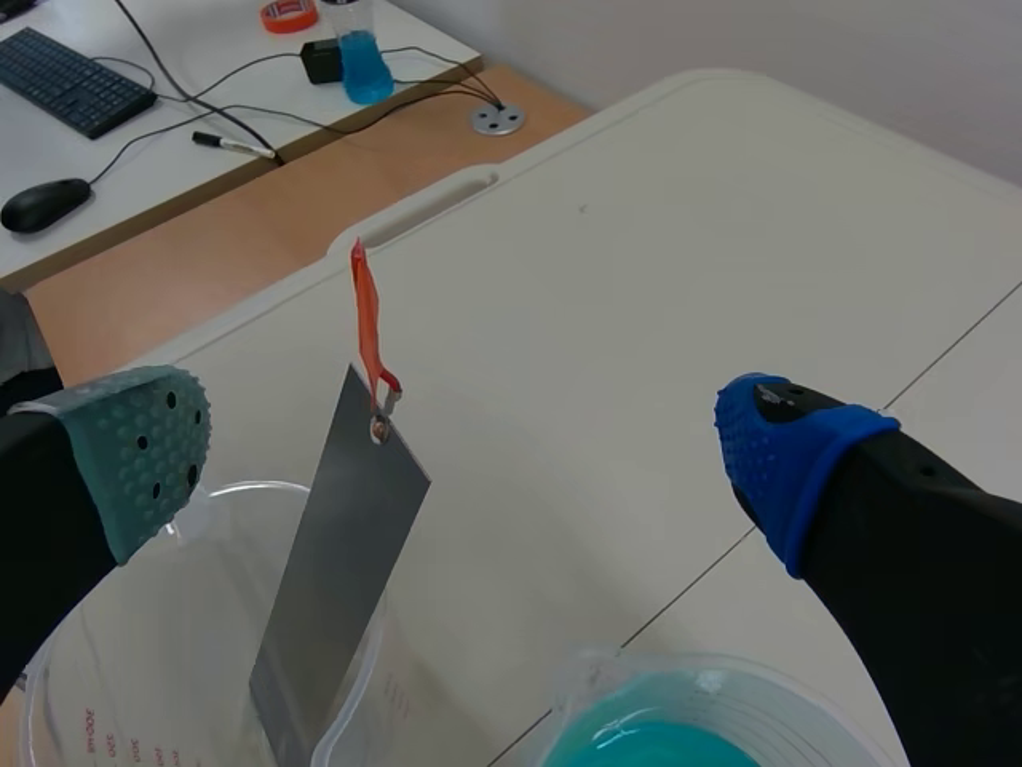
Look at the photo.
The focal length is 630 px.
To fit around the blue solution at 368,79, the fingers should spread 0.056 m.
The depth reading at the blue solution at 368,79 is 0.834 m.
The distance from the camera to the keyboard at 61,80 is 0.912 m.
